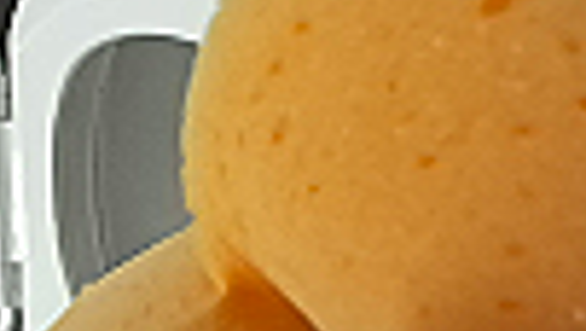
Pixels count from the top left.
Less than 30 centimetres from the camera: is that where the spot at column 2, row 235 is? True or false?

False.

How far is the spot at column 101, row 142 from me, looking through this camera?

About 43.2 centimetres.

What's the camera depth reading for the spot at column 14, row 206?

About 42.9 centimetres.

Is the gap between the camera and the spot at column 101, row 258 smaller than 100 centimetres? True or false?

True.

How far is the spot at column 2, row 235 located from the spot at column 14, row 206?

About 2.7 centimetres.

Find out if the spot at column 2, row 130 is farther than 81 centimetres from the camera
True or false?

False.

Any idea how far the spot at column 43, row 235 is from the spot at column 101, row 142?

About 8.5 centimetres.

